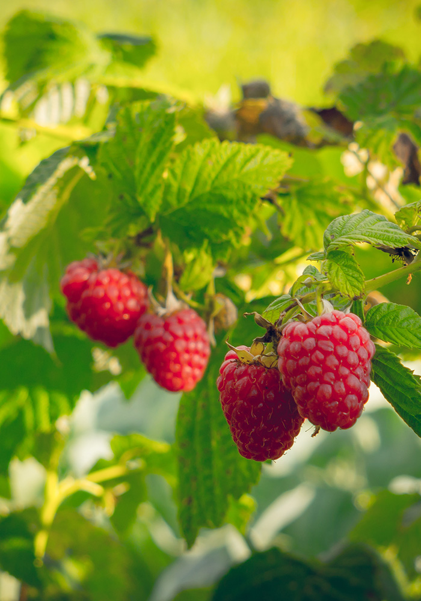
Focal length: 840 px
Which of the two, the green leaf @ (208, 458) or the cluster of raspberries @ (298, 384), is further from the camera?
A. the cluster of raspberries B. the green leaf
B. the green leaf
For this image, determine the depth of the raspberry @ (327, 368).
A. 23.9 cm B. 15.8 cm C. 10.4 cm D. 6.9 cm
B. 15.8 cm
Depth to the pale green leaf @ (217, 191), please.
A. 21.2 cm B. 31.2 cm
A. 21.2 cm
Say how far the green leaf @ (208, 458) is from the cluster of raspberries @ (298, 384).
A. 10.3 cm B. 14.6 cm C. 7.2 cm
C. 7.2 cm
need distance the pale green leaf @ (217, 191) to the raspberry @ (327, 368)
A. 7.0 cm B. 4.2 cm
A. 7.0 cm
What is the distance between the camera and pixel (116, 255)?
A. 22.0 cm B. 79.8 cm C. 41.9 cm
A. 22.0 cm
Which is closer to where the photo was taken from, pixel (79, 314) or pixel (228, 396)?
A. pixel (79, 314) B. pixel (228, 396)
B. pixel (228, 396)
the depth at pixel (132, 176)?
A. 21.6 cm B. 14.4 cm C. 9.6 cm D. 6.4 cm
A. 21.6 cm
